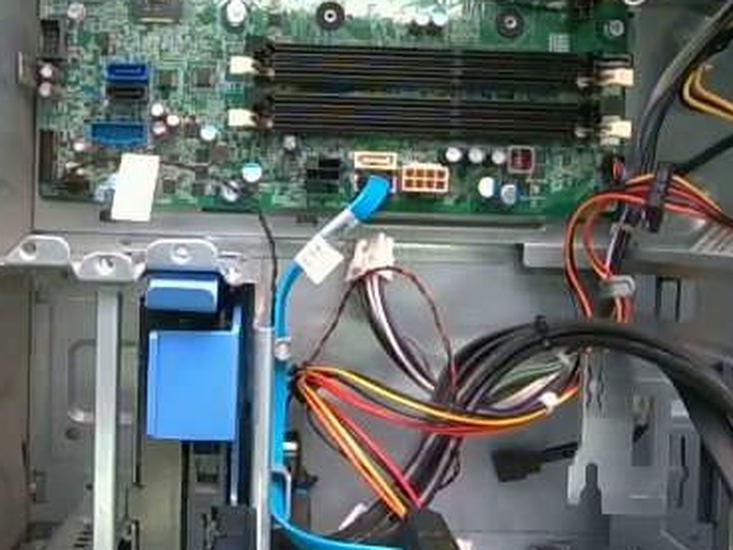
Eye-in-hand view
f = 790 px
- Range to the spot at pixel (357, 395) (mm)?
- In this image, the depth of the spot at pixel (357, 395) is roughly 278 mm.
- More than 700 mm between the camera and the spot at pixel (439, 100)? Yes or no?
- No
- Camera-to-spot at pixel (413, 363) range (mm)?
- By my estimate, the spot at pixel (413, 363) is 313 mm from the camera.
